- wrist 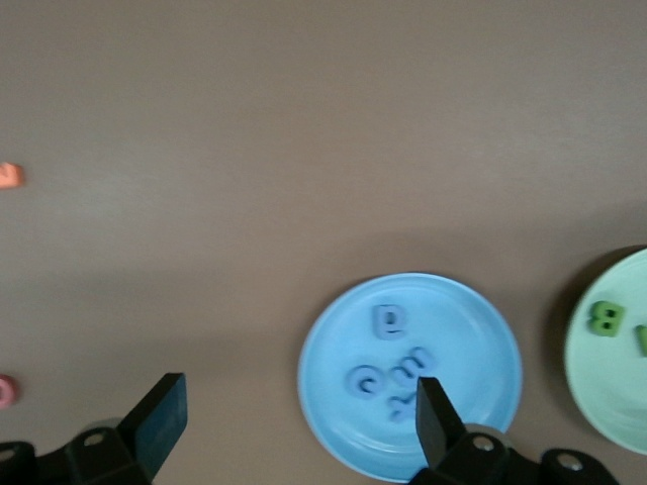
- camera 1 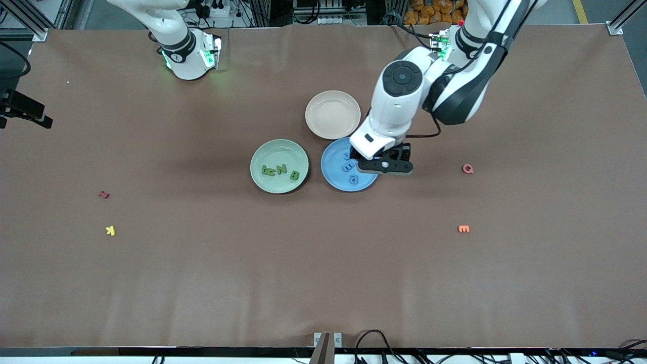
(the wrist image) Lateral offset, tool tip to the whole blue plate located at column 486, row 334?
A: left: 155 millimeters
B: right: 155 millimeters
B
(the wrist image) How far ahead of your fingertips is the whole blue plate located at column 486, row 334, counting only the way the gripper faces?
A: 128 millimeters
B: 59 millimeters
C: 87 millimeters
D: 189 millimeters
D
